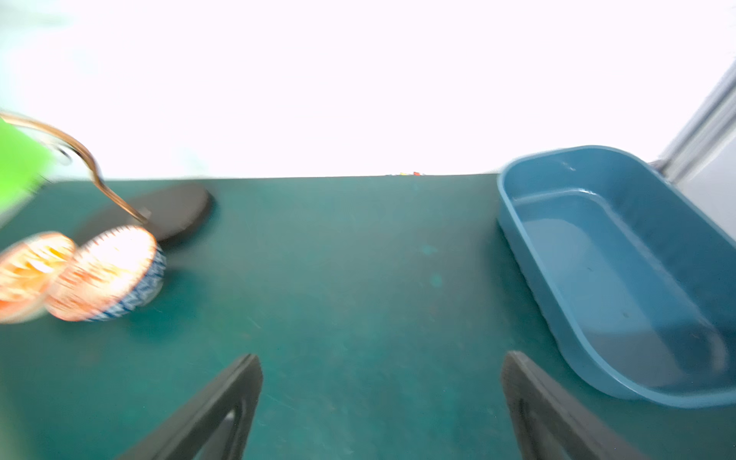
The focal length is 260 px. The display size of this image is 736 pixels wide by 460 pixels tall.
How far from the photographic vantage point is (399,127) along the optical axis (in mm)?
404

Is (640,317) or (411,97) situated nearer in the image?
(640,317)

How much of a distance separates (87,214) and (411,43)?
66.4cm

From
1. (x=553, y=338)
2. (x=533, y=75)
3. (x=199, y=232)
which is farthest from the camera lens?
(x=199, y=232)

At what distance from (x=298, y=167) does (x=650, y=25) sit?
19.71 inches

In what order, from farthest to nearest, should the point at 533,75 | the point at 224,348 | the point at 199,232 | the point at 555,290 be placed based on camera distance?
the point at 199,232 > the point at 533,75 > the point at 224,348 > the point at 555,290

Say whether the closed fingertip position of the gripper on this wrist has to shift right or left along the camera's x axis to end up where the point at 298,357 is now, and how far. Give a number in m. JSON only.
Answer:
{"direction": "left", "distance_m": 0.087}

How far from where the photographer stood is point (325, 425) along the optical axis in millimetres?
252

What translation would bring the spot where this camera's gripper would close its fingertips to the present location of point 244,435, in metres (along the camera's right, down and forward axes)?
(-0.048, 0.015, -0.007)

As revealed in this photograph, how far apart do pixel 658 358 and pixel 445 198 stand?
27.9 cm

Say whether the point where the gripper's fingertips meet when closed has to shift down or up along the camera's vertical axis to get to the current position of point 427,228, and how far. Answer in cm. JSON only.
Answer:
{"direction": "up", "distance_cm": 4.8}

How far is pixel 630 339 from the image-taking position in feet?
0.863

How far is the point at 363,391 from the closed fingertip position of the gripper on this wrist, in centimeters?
20.2

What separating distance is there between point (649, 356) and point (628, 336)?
0.78 inches

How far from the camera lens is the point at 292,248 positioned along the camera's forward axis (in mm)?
391

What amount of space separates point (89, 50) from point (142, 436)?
1.509 ft

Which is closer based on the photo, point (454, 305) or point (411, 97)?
point (454, 305)

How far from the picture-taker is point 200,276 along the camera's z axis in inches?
15.00

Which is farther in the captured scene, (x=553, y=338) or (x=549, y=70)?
(x=549, y=70)

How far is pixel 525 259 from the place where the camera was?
292 millimetres

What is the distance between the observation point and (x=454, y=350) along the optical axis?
277mm

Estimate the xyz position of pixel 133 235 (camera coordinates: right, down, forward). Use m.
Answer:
(-0.336, 0.011, 0.364)

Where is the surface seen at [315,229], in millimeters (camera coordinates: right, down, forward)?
(-87, 3, 408)

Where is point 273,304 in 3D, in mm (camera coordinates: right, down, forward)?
(-128, 95, 339)

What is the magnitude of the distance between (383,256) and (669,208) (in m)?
0.329

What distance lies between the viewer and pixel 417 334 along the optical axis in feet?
0.957

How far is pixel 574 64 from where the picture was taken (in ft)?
1.081
